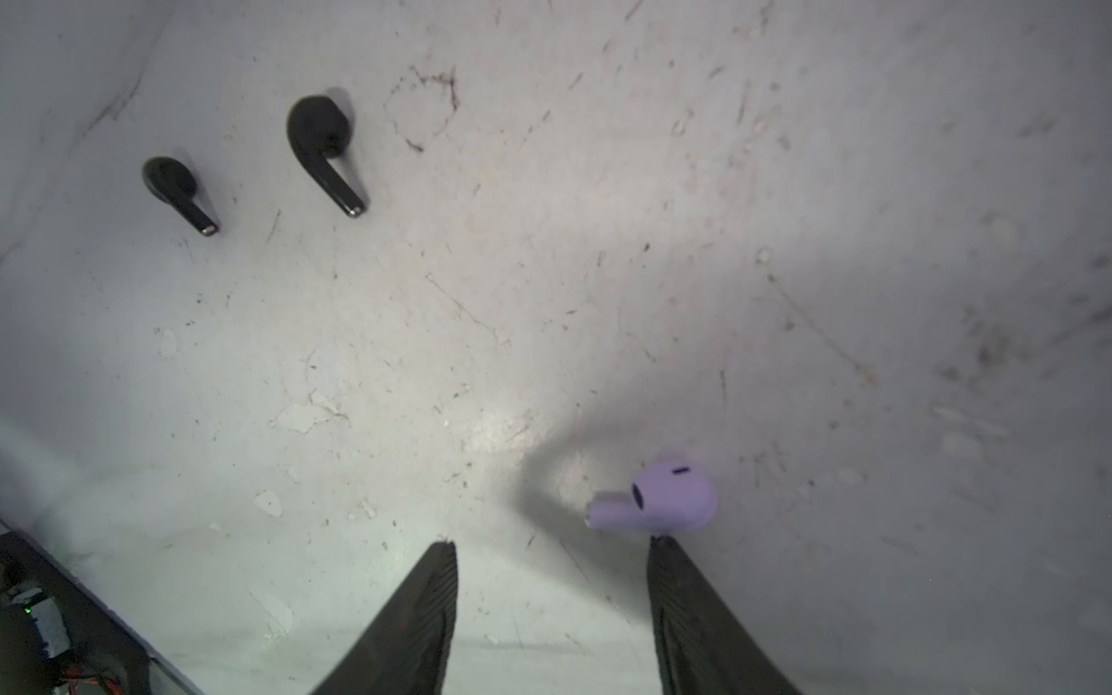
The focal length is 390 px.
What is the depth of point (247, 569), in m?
0.171
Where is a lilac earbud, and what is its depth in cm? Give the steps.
Position in the image: (659, 500)
Edges: (586, 515), (715, 487)
Span in pixels = √((715 - 586)² + (515 - 487)²) = 132 px
True span ≈ 3.2 cm
Distance = focal length × true span / span in pixels = 390 × 3.2 / 132 = 9.5 cm
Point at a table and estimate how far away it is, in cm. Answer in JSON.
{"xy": [541, 302], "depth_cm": 10.1}
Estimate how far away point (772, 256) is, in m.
0.080
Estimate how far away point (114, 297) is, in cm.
18.8
